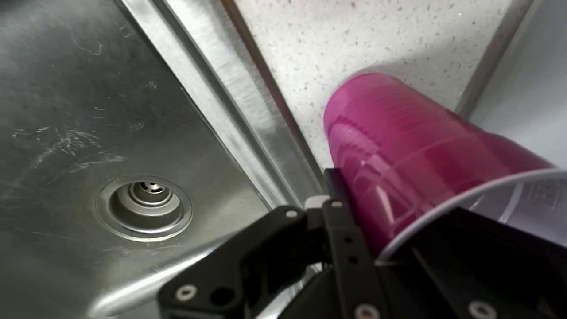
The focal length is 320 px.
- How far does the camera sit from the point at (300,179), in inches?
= 9.7
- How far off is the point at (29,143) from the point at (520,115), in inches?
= 17.7
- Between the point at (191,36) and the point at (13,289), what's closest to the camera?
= point at (191,36)
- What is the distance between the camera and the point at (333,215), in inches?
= 4.5
